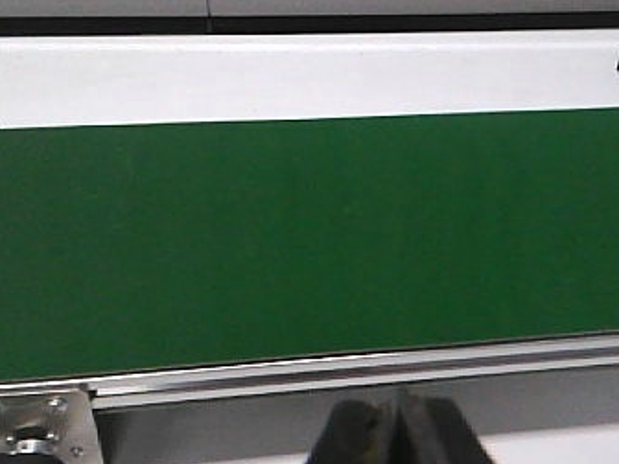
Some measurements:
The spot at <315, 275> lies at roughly 391mm from the camera.
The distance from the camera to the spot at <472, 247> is 402mm.
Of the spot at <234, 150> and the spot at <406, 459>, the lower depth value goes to the spot at <406, 459>.
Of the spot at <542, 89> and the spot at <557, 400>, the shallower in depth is the spot at <557, 400>.
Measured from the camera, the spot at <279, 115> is 573mm away.
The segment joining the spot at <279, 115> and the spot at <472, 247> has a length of 210mm.
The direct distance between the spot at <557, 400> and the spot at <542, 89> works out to 247mm.
